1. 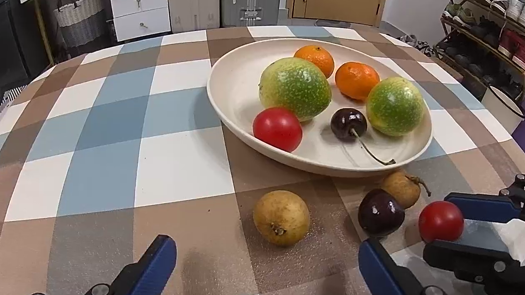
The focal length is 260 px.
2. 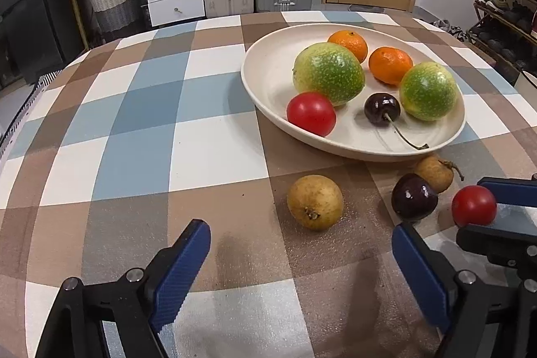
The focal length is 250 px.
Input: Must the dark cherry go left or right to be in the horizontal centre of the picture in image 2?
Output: left
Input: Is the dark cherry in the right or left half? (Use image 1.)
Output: right
